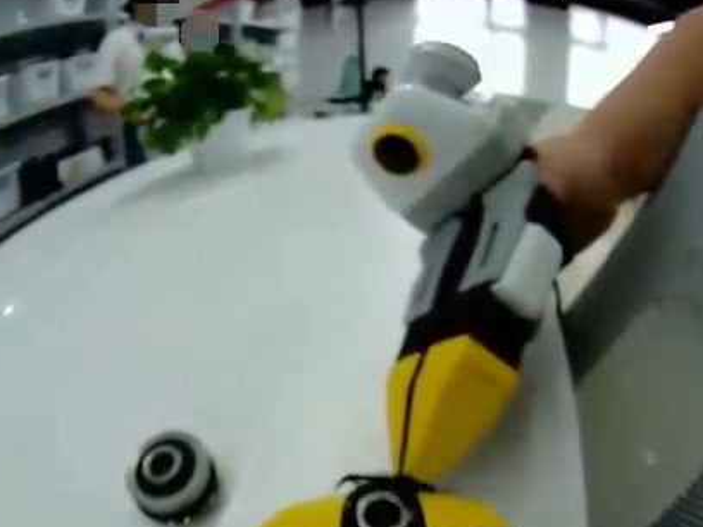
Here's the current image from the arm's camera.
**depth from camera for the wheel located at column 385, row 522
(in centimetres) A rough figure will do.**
10

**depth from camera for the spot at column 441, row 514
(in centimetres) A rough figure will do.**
8

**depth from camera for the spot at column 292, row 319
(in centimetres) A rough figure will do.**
24

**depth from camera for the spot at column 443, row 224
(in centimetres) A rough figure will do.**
19

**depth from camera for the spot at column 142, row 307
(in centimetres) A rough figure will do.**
28

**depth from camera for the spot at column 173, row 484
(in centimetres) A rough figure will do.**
11

